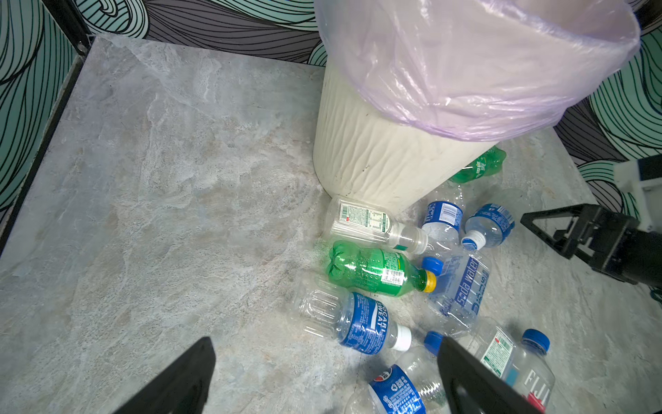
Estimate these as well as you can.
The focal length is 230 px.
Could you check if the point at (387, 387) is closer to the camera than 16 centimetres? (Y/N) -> N.
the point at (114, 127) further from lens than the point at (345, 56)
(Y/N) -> Y.
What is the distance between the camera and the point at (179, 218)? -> 34.0 centimetres.
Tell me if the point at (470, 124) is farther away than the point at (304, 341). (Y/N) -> N.
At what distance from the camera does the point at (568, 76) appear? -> 15.6 centimetres.
